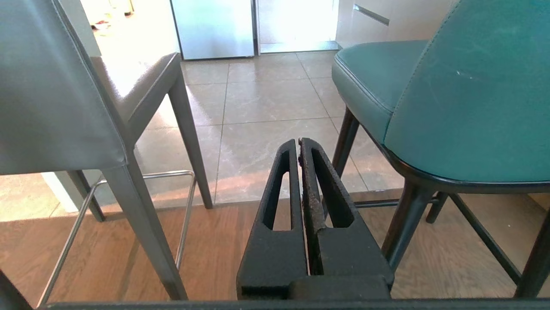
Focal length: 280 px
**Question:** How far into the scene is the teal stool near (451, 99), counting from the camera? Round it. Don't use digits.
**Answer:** eleven inches

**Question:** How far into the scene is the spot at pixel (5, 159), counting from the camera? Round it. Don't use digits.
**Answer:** fifteen inches

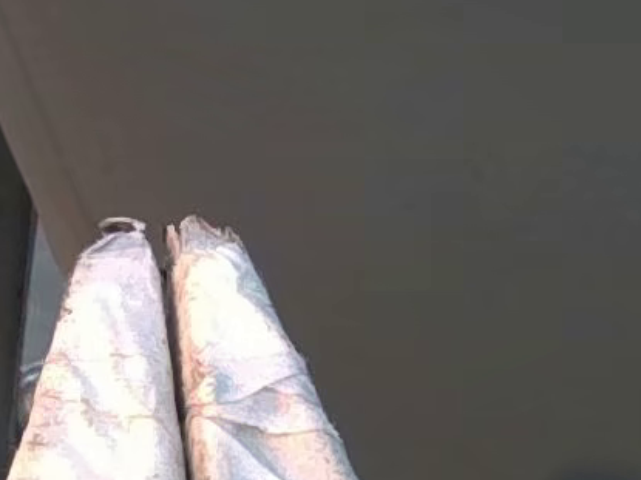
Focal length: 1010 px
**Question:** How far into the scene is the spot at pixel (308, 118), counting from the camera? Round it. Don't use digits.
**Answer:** thirteen inches

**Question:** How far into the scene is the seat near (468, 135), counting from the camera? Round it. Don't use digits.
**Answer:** thirteen inches

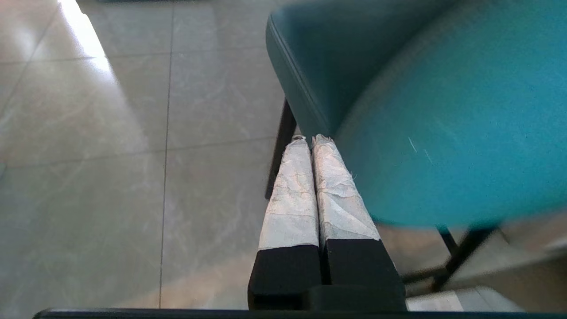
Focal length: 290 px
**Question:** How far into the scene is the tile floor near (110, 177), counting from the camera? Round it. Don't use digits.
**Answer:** thirty-eight inches

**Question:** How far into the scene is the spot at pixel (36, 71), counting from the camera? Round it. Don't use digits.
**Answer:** forty-nine inches

